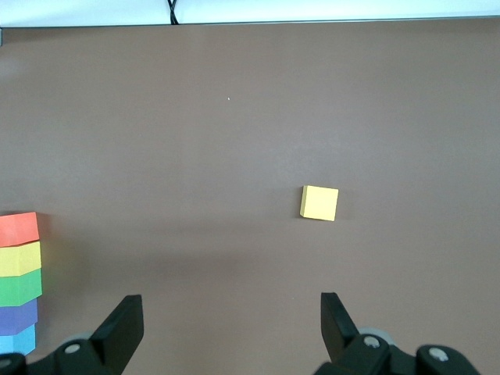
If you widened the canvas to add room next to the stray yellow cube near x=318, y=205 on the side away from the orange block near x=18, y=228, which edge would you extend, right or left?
Right
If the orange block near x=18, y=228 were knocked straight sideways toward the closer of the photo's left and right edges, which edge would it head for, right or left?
Left
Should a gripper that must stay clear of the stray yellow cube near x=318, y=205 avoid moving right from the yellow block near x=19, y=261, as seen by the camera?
Yes
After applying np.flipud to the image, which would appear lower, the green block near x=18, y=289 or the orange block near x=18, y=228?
The orange block
